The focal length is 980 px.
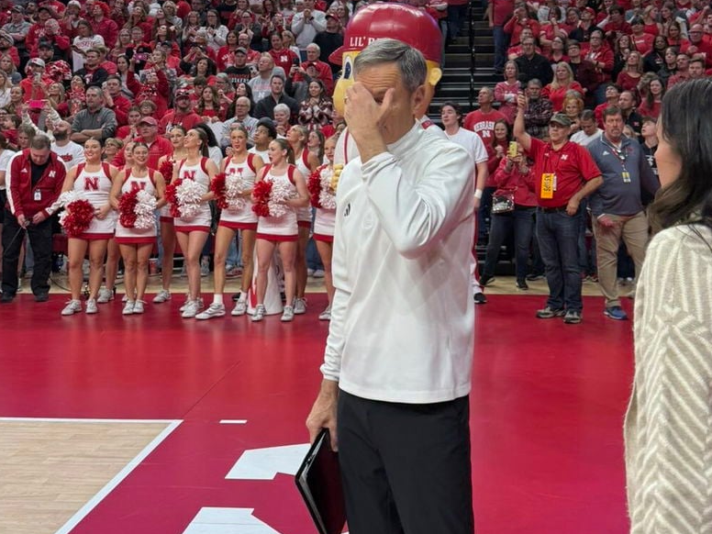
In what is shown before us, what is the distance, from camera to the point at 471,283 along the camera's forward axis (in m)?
2.66

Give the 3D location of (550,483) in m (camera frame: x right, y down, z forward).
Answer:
(0.95, 1.06, 4.78)

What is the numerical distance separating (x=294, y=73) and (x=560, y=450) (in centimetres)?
932

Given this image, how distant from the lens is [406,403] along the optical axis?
8.03 ft

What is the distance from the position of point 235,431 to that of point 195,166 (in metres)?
4.58

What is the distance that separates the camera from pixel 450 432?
2475 mm

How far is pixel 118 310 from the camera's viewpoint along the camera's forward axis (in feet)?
32.9

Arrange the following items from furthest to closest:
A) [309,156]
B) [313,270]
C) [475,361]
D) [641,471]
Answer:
1. [313,270]
2. [309,156]
3. [475,361]
4. [641,471]

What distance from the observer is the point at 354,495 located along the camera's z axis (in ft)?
8.44

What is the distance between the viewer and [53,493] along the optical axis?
4802mm

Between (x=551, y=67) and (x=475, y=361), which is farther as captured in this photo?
(x=551, y=67)

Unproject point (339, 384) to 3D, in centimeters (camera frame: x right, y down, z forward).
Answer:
(-5, 32, 267)

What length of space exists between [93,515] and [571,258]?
5572 millimetres

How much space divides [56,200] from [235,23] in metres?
7.05

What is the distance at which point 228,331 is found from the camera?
886 centimetres

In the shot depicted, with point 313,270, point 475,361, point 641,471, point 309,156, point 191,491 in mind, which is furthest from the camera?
point 313,270

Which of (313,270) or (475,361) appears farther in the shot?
(313,270)

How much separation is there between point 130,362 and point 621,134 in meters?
4.81

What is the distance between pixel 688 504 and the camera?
4.90 feet

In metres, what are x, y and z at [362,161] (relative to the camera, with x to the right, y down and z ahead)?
(0.02, -0.25, 2.32)

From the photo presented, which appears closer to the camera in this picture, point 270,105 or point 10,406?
point 10,406

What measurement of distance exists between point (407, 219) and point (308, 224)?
7604mm

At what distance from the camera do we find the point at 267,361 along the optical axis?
7.59 meters
